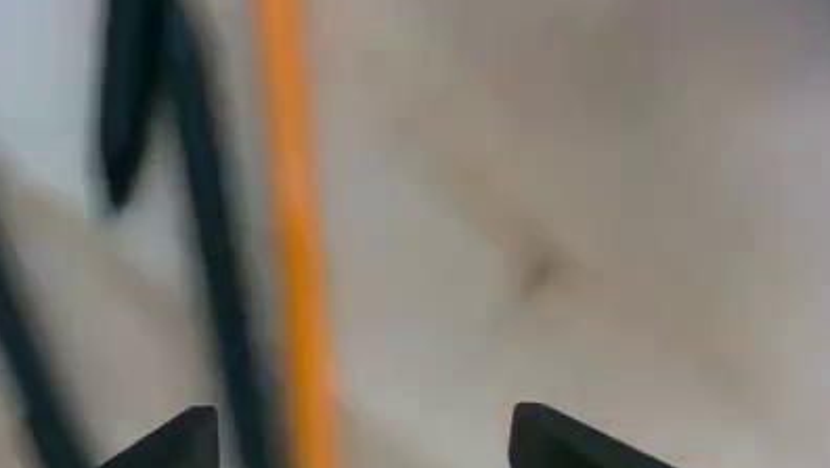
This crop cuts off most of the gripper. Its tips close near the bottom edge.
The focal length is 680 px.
[request] What translation, sideways and vertical only, points the jaws at the orange pencil seen at (288, 265) in cm?
[reply] It needs 1.6 cm left and 2.1 cm up.
[request] How far in front of the tool tip does the orange pencil seen at (288, 265) sit along the tool axis, ignoring sideways offset in cm?
[reply] About 3.1 cm along the axis.
